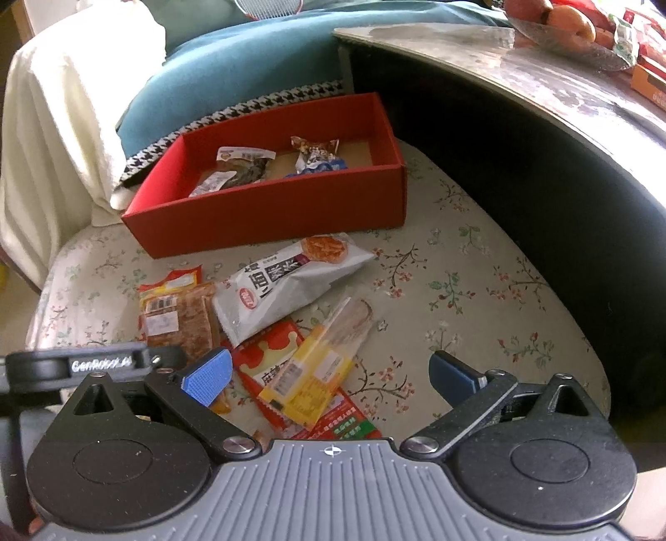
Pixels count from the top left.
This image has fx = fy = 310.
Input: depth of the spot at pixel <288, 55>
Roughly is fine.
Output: About 366 mm.
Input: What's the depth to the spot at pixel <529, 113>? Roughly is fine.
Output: 160 mm or so.
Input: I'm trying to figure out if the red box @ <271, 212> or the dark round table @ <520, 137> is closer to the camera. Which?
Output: That would be the dark round table.
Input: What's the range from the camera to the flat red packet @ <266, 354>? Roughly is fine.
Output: I'd estimate 230 mm.
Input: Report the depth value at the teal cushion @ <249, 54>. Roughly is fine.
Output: 353 mm, roughly.
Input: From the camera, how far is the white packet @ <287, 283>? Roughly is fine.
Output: Maybe 238 mm.
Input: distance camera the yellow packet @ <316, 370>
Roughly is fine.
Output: 212 mm from the camera.
